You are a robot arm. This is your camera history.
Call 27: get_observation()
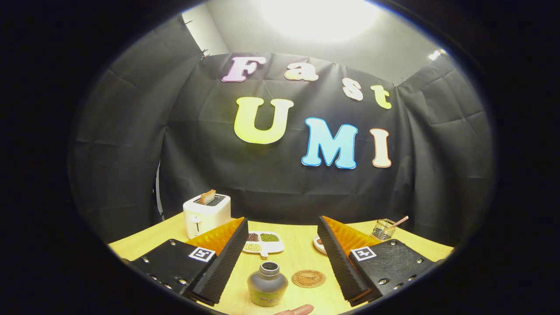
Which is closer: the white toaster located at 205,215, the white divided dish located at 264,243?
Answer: white toaster
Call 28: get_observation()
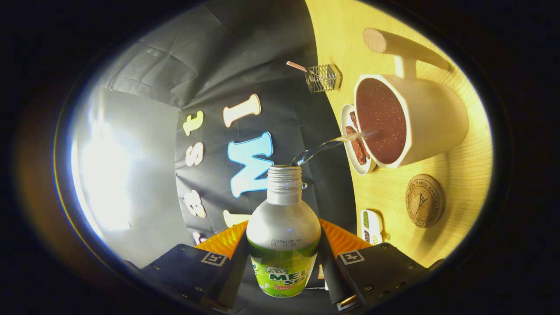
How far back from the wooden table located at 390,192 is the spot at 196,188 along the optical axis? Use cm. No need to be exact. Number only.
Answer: 66
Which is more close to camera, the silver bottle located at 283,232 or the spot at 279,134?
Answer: silver bottle located at 283,232
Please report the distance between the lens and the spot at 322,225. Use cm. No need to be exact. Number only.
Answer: 12
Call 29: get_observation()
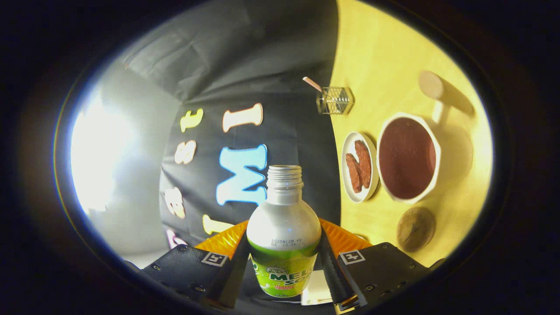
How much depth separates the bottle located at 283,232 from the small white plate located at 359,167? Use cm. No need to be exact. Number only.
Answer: 20
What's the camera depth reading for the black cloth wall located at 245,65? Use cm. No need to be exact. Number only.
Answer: 64
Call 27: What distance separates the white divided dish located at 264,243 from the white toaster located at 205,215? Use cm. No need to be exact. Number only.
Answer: 20
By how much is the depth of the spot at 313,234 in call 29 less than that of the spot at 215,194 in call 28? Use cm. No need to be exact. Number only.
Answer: 70
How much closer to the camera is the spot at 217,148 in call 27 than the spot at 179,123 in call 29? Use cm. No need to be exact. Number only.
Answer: 32
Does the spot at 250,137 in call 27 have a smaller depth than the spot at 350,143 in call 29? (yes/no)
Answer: no
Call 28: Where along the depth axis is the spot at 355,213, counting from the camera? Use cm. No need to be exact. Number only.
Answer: 53
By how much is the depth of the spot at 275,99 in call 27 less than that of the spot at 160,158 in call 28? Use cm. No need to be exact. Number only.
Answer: 27
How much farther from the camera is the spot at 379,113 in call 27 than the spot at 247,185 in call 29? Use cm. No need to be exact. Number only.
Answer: 17
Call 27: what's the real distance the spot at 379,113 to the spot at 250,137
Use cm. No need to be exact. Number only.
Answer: 91
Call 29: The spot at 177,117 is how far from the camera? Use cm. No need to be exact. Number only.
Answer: 102
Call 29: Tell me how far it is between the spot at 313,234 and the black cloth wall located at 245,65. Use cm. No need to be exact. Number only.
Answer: 94
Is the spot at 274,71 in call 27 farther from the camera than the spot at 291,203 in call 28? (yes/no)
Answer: yes
